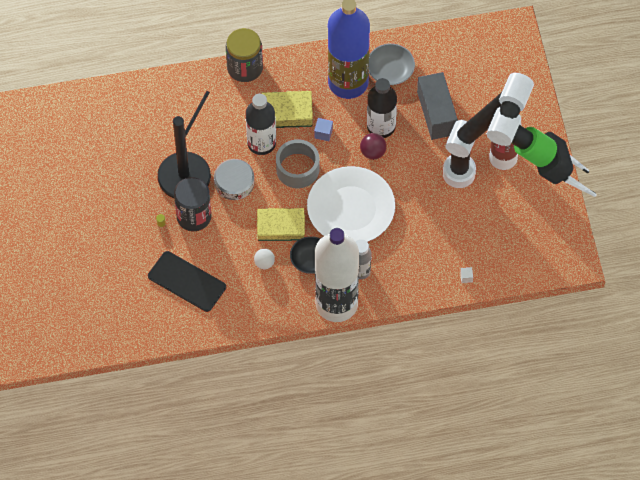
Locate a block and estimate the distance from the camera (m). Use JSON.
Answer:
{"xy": [323, 129], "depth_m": 5.588}

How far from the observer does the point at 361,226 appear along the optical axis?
217.07 inches

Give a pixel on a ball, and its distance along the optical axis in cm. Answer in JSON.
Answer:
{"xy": [373, 146], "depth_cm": 554.4}

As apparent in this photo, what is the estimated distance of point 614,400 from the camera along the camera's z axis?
621.0cm

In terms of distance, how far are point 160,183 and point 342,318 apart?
1.632 feet

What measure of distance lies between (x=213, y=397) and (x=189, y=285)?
2.689 feet

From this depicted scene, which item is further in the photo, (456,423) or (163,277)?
(456,423)

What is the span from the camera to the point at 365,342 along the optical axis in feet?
20.610

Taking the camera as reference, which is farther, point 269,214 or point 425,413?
point 425,413

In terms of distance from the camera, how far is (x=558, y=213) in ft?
18.142

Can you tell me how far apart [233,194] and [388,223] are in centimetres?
33.2

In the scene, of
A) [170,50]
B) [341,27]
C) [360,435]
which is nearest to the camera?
[341,27]

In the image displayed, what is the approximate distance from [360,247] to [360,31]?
0.454m

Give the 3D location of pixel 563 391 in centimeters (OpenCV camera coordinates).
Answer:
(57.7, 35.9, 622.1)

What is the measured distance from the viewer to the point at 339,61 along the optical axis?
552.8 cm

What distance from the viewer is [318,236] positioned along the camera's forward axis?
18.071 ft

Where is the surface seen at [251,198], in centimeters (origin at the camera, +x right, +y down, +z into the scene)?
(-14.5, -8.8, 555.0)

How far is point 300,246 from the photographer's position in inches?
215.99

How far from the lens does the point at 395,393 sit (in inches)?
244.93
